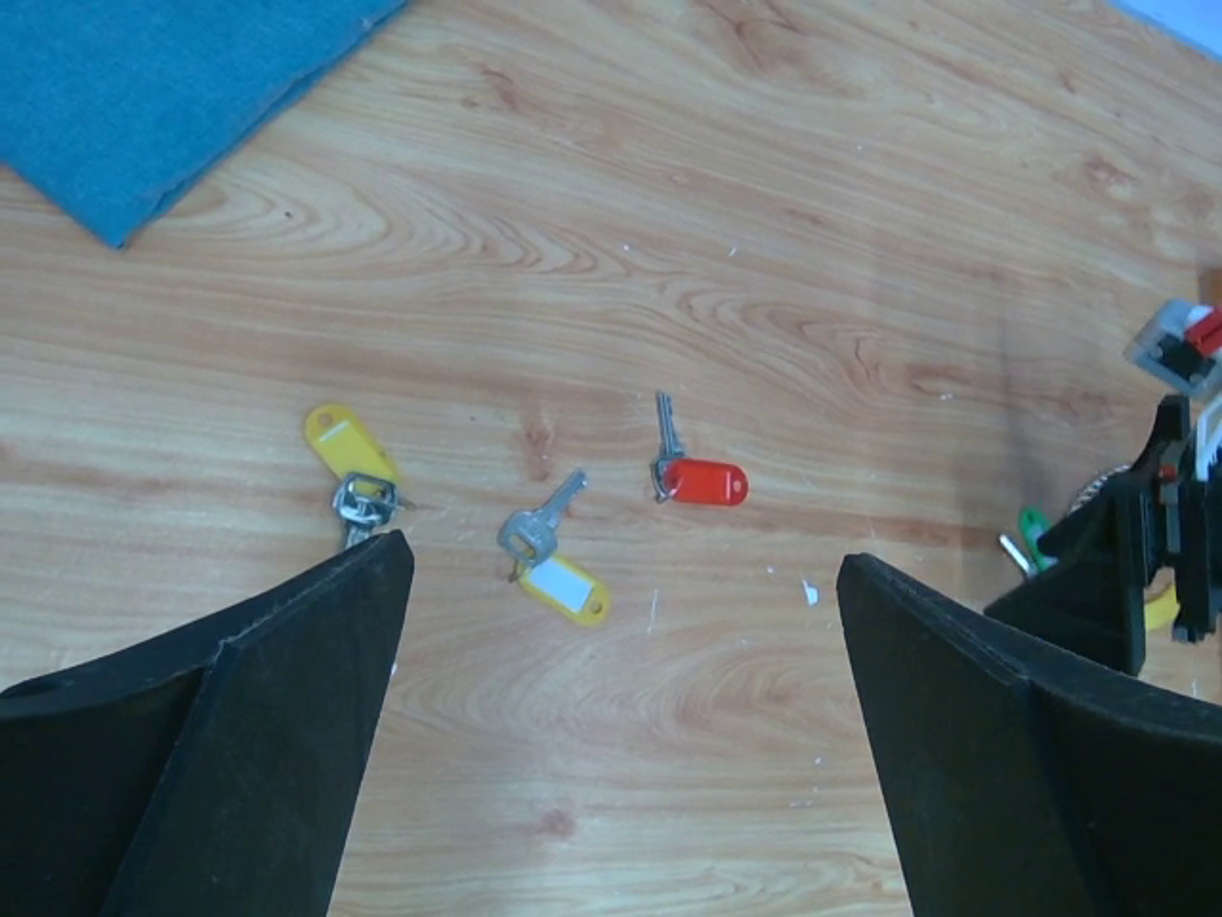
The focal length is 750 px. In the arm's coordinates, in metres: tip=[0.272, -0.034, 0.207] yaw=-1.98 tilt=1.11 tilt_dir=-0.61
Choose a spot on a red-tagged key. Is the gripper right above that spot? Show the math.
Red-tagged key: pixel (699, 480)
Spot straight below the gripper: (451, 586)
Gap right in the image: about 0.120 m
Gap up in the image: about 0.058 m
Image right, in the arm's axes = (cos(yaw), sin(yaw)) = (cos(-1.98), sin(-1.98)) = (-0.398, -0.917)
Image up, in the arm's axes = (-sin(yaw), cos(yaw)) = (0.917, -0.398)
Move = gap right * image right + gap up * image up = 0.120 * (-0.398, -0.917) + 0.058 * (0.917, -0.398) = (0.005, -0.133) m
Goal = tip + move = (0.272, -0.034) + (0.005, -0.133) = (0.277, -0.167) m
Distance to move = sqrt(0.005^2 + (-0.133)^2) = 0.133 m
Lined up (within 0.02 m)? 0.133 >= 0.02, so no
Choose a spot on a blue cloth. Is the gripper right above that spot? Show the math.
Blue cloth: pixel (172, 77)
Spot straight below the gripper: (451, 586)
Gap right in the image: about -0.130 m
Gap up in the image: about 0.195 m
Image right, in the arm's axes = (cos(yaw), sin(yaw)) = (cos(-1.98), sin(-1.98)) = (-0.398, -0.917)
Image up, in the arm's axes = (-sin(yaw), cos(yaw)) = (0.917, -0.398)
Move = gap right * image right + gap up * image up = -0.130 * (-0.398, -0.917) + 0.195 * (0.917, -0.398) = (0.231, 0.042) m
Goal = tip + move = (0.272, -0.034) + (0.231, 0.042) = (0.503, 0.008) m
Distance to move = sqrt(0.231^2 + 0.042^2) = 0.235 m
Lined up (within 0.02 m)? 0.235 >= 0.02, so no
